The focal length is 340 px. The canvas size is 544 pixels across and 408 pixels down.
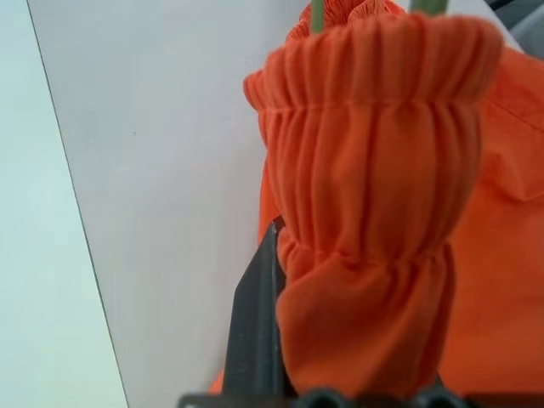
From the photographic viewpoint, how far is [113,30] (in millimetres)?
335

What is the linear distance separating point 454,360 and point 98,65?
0.379m

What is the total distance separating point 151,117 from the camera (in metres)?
0.296

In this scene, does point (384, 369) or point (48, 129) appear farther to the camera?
point (48, 129)

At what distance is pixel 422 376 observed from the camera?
0.231ft

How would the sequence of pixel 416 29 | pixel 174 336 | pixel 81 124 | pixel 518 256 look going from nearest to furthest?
pixel 416 29 → pixel 518 256 → pixel 174 336 → pixel 81 124

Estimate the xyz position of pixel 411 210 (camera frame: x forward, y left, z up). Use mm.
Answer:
(67, -29, -1)

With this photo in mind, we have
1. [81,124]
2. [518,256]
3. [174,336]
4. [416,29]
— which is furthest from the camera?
[81,124]

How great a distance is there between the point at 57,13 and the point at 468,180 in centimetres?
45.1

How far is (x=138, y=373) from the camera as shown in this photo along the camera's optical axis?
0.812ft

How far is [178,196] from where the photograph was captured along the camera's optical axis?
0.887 feet

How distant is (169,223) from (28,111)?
8.43 inches

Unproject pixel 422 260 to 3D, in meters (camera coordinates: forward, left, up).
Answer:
(0.070, -0.032, -0.012)

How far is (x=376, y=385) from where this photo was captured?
65 mm

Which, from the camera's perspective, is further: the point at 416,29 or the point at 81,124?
the point at 81,124

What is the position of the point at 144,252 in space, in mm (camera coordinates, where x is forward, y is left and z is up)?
(270, 102, -39)

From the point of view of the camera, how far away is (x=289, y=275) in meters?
0.069

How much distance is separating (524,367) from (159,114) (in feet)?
0.999

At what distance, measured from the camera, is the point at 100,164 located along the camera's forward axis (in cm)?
30.1

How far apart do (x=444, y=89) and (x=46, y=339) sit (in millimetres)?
335

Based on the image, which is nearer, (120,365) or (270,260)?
(270,260)

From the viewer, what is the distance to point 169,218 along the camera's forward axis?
269 mm

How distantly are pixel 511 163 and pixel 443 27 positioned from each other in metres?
0.157
